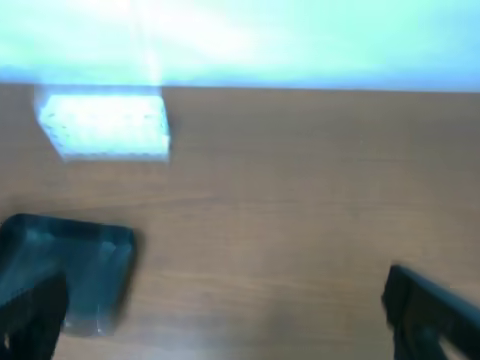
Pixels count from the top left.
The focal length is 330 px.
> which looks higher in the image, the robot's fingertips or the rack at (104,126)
In the image, the rack at (104,126) appears higher than the robot's fingertips.
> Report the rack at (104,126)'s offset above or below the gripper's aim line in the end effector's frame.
Move the gripper 8.2 centimetres down.
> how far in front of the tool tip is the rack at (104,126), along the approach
39.0 centimetres along the approach axis.
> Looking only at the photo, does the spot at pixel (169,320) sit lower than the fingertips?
Yes.
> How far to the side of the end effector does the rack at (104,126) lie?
About 18.5 centimetres to the left.
